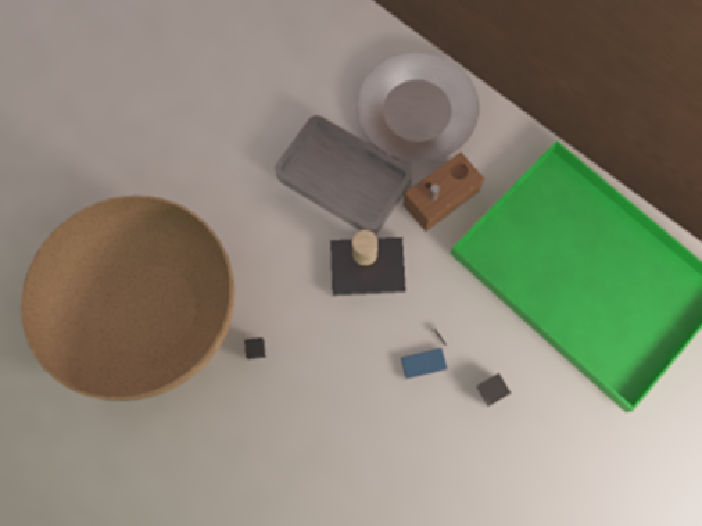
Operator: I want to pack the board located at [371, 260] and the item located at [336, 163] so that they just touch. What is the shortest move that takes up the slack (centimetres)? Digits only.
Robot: 0.8
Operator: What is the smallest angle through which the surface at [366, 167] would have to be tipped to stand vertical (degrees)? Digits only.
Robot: 90
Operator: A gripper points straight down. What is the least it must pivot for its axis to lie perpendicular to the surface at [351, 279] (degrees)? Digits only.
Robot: 0
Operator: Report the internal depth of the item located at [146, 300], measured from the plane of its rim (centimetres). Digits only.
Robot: 9.2
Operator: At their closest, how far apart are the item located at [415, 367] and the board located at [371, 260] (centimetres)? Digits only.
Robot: 8.2
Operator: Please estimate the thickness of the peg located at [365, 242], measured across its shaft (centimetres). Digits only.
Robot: 3.1
